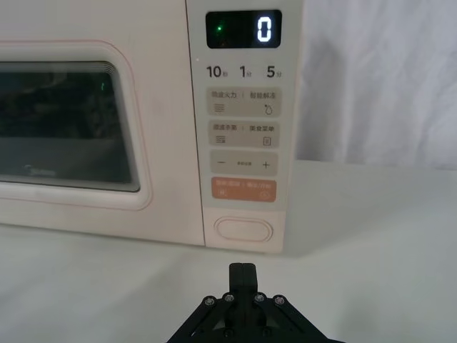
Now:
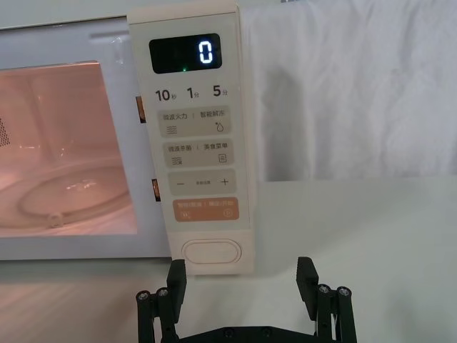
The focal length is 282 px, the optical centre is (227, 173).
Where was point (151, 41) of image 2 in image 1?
[208, 13]
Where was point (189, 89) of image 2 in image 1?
[242, 68]
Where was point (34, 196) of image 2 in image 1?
hidden
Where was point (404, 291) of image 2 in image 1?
[430, 289]
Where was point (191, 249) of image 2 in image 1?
[224, 224]
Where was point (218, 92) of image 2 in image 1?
[271, 73]
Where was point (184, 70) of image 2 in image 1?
[239, 47]
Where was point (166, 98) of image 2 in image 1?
[217, 74]
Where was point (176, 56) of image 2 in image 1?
[233, 32]
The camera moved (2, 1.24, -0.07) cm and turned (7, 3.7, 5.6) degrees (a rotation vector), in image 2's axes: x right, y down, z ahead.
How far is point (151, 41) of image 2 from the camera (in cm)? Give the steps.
Same point in image 1: (208, 13)
Lens distortion: small
Without the rotation = (208, 13) rotated by (-7, -3.7, -5.6) degrees = (178, 58)
Disparity in x = 178 − 151 = 27 px
Pixels from centre = 178 − 227 = -49 px
Depth = (focal length × move right − pixels from centre × move ahead) / disparity = (282 × 2 − (-49) × (-0.07)) / 27 = (564 − 3.43) / 27 = 560.57 / 27 = 20.8 cm
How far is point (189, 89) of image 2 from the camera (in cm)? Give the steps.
Same point in image 1: (242, 68)
Lens distortion: small
Without the rotation = (242, 68) rotated by (-7, -3.7, -5.6) degrees = (215, 106)
Disparity in x = 215 − 189 = 26 px
Pixels from centre = 215 − 227 = -12 px
Depth = (focal length × move right − pixels from centre × move ahead) / disparity = (282 × 2 − (-12) × (-0.07)) / 26 = (564 − 0.84) / 26 = 563.16 / 26 = 21.7 cm
